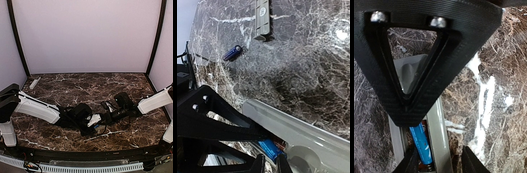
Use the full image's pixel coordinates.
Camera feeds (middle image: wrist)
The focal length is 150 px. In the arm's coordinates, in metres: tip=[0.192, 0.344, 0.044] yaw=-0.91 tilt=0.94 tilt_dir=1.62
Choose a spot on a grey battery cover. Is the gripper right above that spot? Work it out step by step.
Grey battery cover: pixel (262, 16)
Going straight down, the gripper lands at: (290, 151)
Error right in the image ≈ -0.050 m
Error up in the image ≈ 0.130 m
Image right, in the arm's axes = (cos(yaw), sin(yaw)) = (cos(-0.91), sin(-0.91)) = (0.614, -0.790)
Image up, in the arm's axes = (-sin(yaw), cos(yaw)) = (0.790, 0.614)
Move = error right × image right + error up × image up = -0.050 × (0.614, -0.790) + 0.130 × (0.790, 0.614) = (0.072, 0.119) m
Target = tip + move = (0.192, 0.344) + (0.072, 0.119) = (0.264, 0.463) m
Length of the move = √(0.072² + 0.119²) = 0.139 m
Lined up (within 0.02 m)? 0.139 ≥ 0.02, so no
